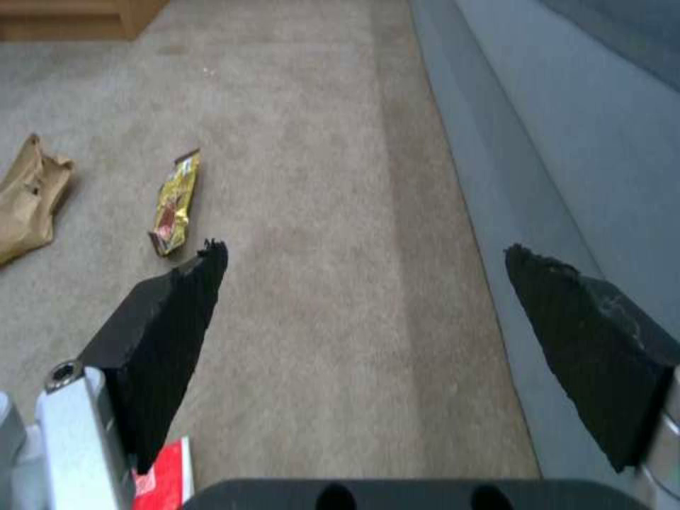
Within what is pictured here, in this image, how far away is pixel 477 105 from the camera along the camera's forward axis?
46.7 centimetres

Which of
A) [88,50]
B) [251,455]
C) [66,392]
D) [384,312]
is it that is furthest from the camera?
[88,50]

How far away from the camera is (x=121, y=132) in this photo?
0.698 metres

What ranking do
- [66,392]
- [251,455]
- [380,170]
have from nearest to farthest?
1. [66,392]
2. [251,455]
3. [380,170]

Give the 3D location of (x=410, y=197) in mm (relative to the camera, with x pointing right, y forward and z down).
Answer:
(113, 572, -74)

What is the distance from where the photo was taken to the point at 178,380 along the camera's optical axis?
8.9 centimetres

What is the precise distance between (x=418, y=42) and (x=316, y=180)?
0.543 meters

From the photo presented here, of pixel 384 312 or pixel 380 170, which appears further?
pixel 380 170

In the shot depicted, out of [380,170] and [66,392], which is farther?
[380,170]

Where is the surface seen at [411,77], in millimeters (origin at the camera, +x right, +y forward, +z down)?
(166, 823, -322)

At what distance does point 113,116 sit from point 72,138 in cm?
8.4

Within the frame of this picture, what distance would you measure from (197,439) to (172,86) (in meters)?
0.690

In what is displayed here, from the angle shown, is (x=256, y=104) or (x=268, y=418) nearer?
(x=268, y=418)

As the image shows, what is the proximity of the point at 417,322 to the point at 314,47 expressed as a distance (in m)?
0.719

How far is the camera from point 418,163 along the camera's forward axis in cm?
62.6

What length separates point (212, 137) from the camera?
26.84 inches

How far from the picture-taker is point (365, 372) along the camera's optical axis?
1.305 ft

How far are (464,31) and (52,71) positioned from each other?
3.226 feet

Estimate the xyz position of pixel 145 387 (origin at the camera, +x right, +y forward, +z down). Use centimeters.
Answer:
(-4.3, 7.5, 2.1)

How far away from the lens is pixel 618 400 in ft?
0.260

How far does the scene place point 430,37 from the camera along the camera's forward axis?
74.6 centimetres

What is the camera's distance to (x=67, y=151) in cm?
66.0

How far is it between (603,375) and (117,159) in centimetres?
75.9
